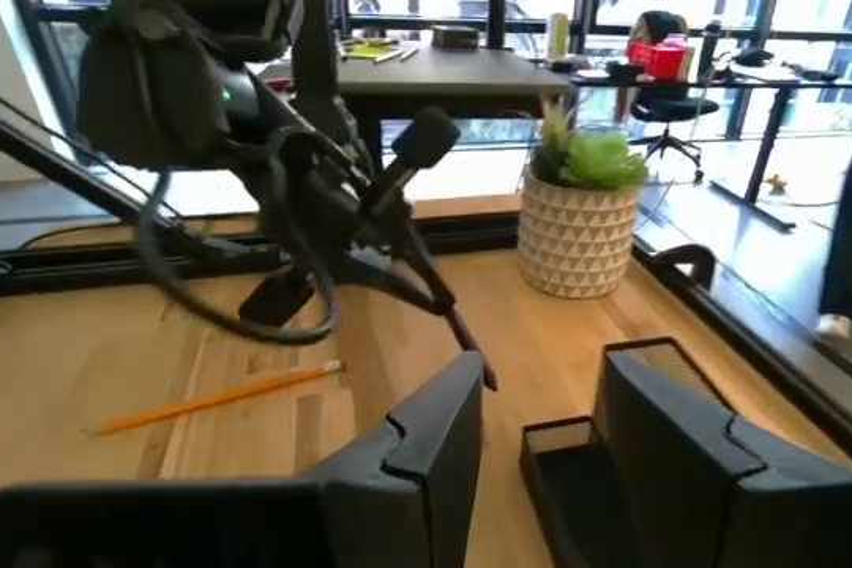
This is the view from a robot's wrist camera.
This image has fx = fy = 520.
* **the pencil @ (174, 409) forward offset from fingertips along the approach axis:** 0.239m
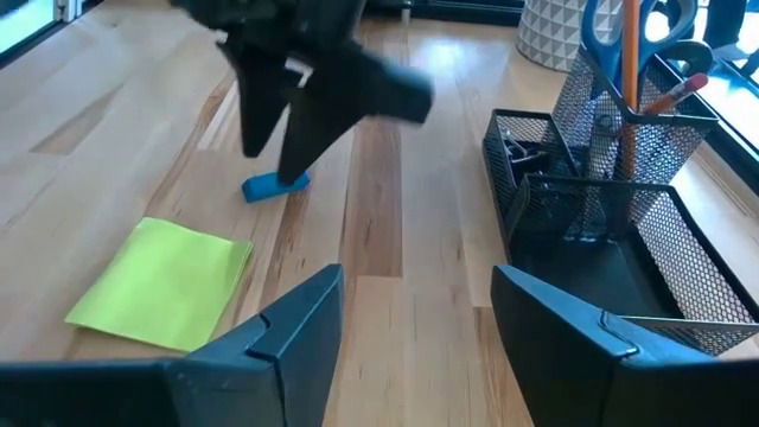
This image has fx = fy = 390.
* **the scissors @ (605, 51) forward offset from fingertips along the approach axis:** 0.186m
